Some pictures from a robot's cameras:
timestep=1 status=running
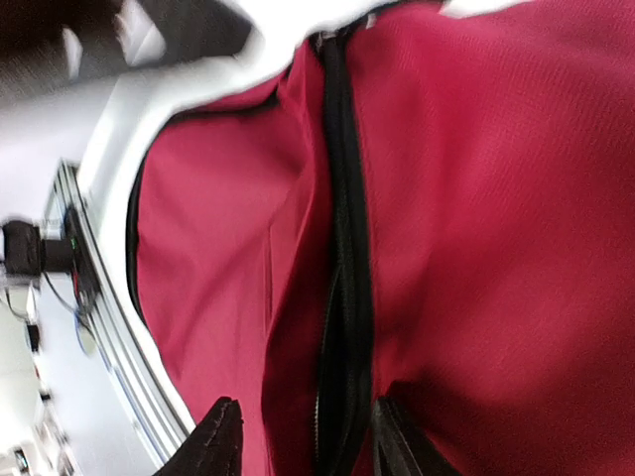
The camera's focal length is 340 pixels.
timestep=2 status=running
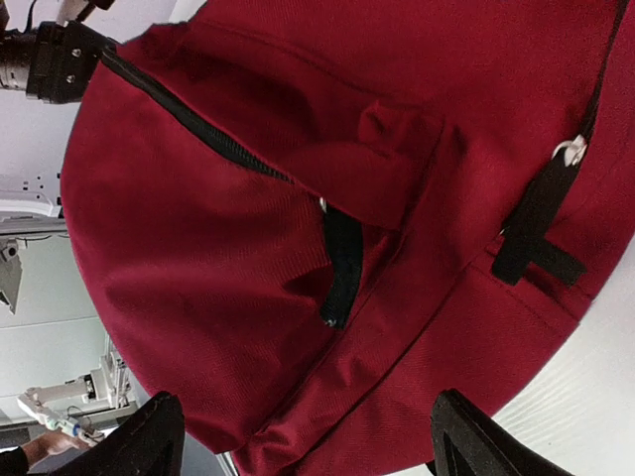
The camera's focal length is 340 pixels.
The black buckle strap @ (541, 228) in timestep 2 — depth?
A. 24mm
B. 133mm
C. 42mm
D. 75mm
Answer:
B. 133mm
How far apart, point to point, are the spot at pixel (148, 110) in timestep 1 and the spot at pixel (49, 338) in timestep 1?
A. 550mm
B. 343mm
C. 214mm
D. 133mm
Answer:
A. 550mm
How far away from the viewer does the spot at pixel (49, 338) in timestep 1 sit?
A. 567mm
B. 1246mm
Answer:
A. 567mm
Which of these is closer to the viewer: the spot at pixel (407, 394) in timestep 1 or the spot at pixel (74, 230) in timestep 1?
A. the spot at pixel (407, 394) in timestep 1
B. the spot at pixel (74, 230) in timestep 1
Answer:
A. the spot at pixel (407, 394) in timestep 1
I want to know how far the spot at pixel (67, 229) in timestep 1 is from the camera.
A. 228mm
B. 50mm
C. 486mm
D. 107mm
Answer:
C. 486mm
